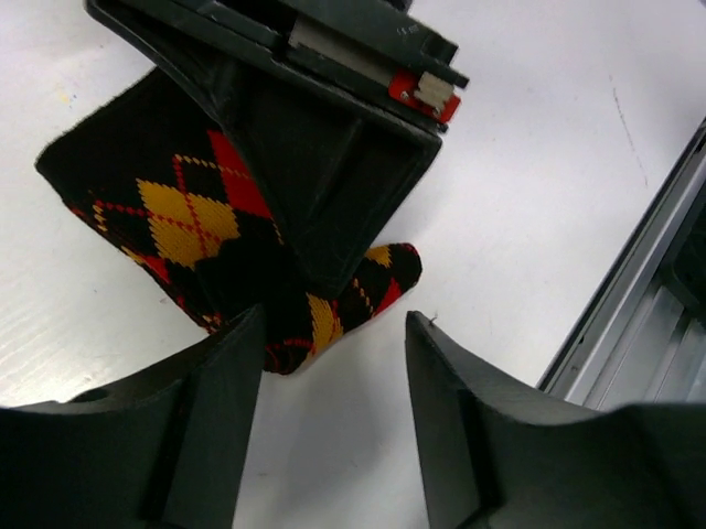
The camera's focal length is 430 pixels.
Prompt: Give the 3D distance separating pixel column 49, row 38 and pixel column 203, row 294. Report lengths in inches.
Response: 5.9in

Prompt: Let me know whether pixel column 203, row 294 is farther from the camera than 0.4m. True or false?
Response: false

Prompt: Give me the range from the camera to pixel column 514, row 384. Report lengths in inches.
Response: 3.4in

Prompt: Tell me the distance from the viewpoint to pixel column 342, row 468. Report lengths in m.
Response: 0.186m

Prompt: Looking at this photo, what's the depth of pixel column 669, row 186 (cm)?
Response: 32.9cm

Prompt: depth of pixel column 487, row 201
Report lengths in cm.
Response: 26.3cm

